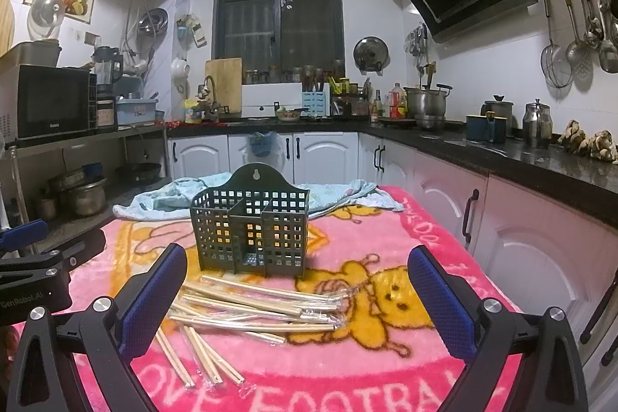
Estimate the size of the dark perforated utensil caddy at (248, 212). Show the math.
Real span ≈ 17.5 cm
Endpoints: (245, 272), (252, 163)
Span in pixels = √((252 − 245)² + (272 − 163)²) = 109 px
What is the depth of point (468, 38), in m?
1.144
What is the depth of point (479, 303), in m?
0.066
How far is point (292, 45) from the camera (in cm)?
215.5
